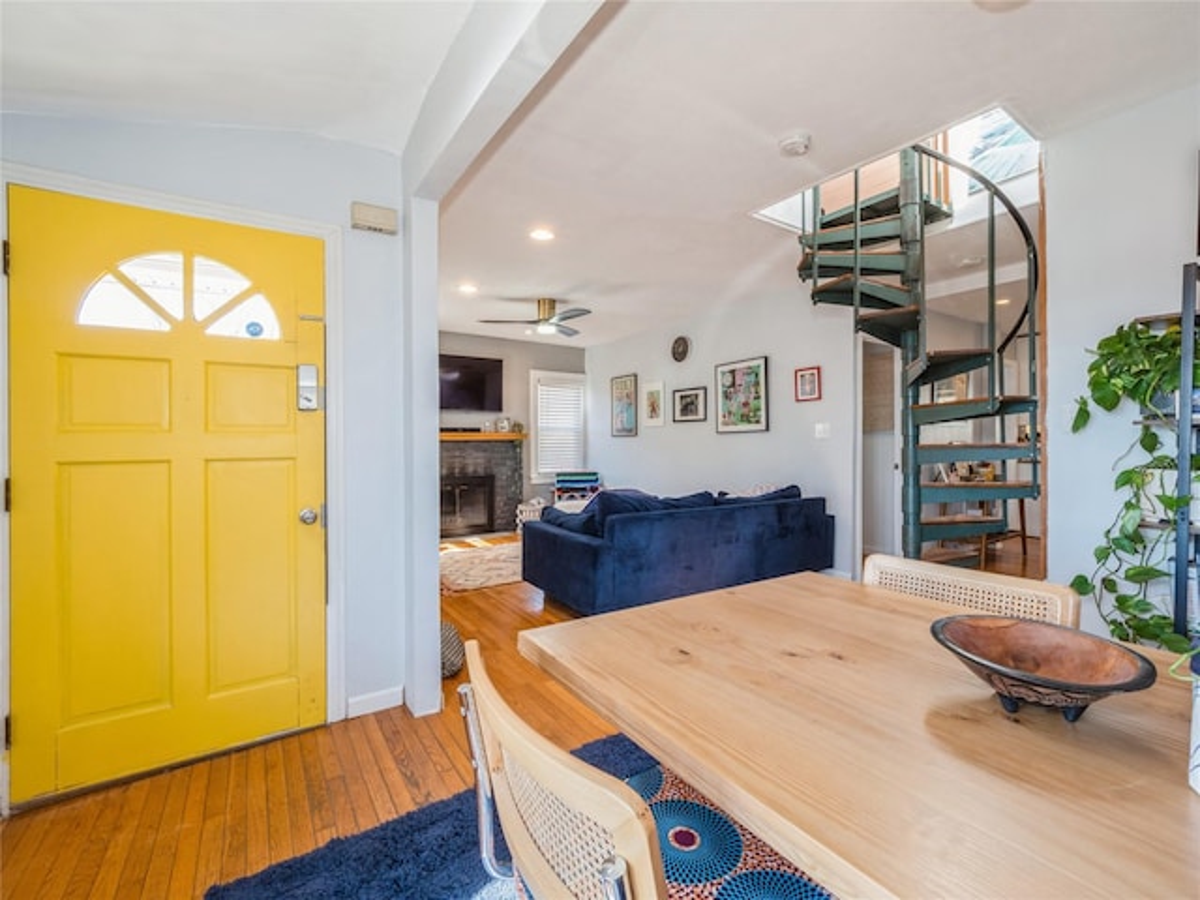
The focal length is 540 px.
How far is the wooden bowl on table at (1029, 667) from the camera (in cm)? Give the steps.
Edge pixels: (933, 639), (1156, 672)
Real size: about 35.5 cm
Size in pixels = sqrt((1156 - 933)^2 + (672 - 639)^2) = 225 px
Depth = focal length * real size / size in pixels = 540 * 35.5 / 225 = 85.2 cm
